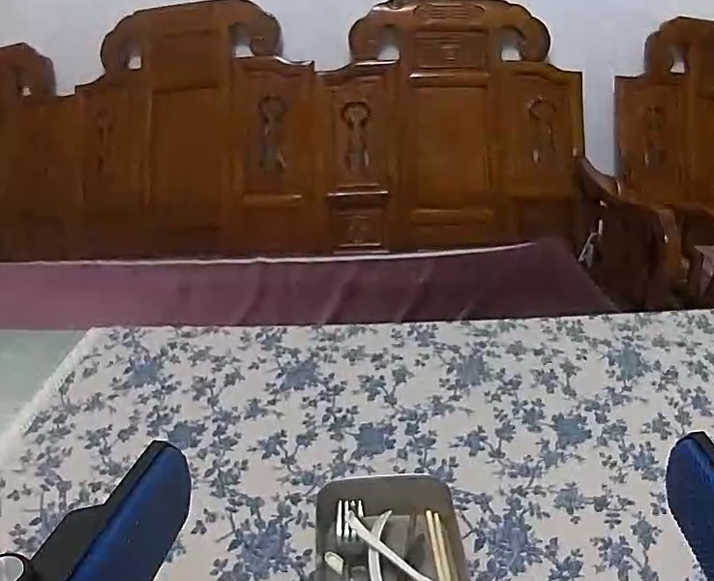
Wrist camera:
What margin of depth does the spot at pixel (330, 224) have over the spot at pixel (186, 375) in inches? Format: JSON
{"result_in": 29}

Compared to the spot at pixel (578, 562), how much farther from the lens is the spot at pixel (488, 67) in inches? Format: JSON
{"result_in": 38}

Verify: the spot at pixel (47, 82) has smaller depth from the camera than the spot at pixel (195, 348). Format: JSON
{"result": false}

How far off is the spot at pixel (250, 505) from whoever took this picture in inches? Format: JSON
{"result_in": 23}

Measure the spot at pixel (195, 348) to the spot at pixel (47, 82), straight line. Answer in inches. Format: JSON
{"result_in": 46}

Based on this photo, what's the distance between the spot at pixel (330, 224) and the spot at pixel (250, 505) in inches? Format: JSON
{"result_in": 41}

